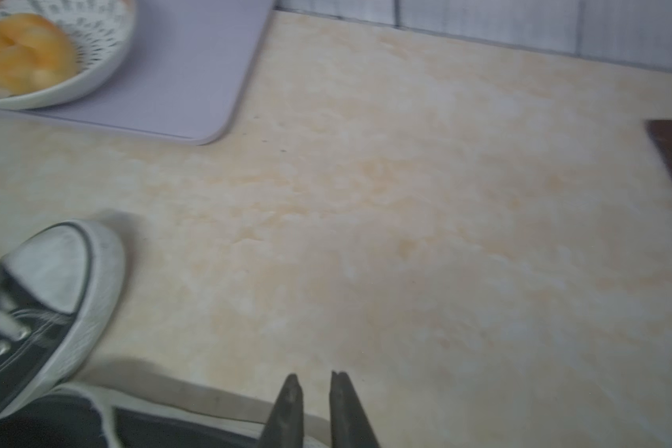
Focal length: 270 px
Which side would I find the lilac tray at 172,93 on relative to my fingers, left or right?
Left
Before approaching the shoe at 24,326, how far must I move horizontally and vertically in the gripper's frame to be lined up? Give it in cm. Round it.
Left by 20 cm, then down by 5 cm
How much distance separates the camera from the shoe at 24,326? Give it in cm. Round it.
Approximately 18 cm
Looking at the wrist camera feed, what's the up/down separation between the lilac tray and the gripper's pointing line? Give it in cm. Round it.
Up by 8 cm
